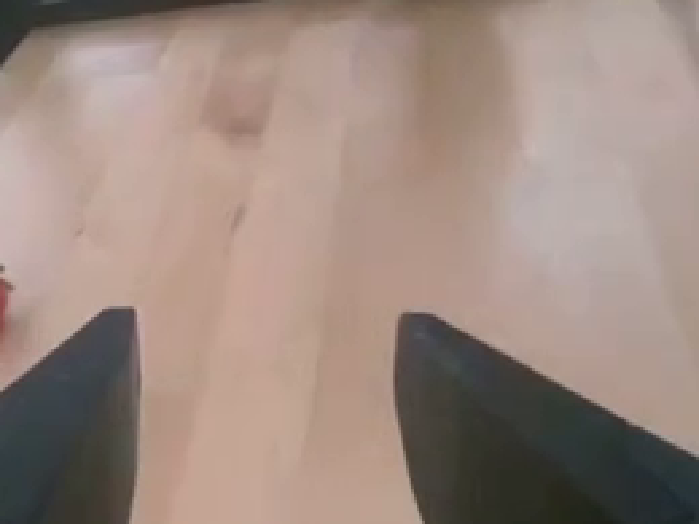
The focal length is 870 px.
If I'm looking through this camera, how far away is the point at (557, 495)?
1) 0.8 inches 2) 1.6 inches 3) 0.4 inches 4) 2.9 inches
4)

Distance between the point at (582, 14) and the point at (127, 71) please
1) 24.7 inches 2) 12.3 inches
2)

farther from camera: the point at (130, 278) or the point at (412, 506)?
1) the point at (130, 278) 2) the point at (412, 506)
1)

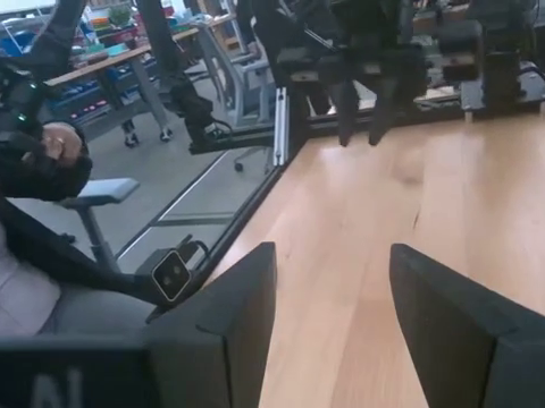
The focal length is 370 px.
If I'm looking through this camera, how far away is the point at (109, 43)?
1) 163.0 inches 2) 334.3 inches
1)

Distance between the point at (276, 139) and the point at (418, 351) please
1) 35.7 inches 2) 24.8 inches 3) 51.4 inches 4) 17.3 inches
2)

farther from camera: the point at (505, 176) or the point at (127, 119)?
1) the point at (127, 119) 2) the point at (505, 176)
1)

